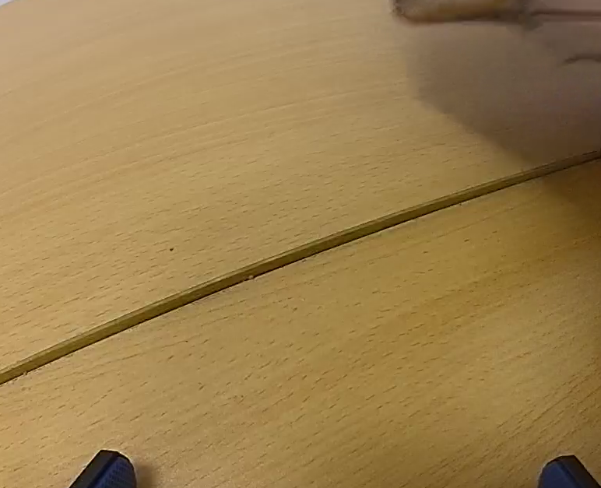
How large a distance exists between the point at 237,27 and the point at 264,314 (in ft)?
0.897

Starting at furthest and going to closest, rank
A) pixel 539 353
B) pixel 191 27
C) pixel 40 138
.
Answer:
pixel 191 27 → pixel 40 138 → pixel 539 353

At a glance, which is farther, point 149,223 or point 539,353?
point 149,223

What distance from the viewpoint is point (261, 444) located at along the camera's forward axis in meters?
0.125

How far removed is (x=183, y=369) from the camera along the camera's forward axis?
0.143 meters

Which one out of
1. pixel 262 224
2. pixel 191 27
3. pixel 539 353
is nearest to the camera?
pixel 539 353

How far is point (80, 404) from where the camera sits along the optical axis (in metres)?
0.136

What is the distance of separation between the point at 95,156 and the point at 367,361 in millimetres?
172

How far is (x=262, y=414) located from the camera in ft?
0.432

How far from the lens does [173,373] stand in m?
0.142

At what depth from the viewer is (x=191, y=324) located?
6.02 inches

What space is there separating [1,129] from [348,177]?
236mm

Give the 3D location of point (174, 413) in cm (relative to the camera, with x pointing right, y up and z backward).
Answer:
(-3.8, -4.9, -13.3)

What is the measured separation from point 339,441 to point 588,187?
16.7 cm

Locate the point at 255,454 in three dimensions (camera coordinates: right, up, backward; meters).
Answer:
(-0.013, -0.058, -0.124)

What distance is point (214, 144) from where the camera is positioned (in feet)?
0.735

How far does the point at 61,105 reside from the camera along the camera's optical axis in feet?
0.914

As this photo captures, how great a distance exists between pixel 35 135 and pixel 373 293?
0.226 metres

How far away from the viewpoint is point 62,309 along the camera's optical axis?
160 millimetres

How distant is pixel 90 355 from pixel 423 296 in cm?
11.4

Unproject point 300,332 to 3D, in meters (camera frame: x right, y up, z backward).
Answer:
(0.000, -0.028, -0.149)

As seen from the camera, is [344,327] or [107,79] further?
[107,79]

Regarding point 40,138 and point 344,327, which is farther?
point 40,138
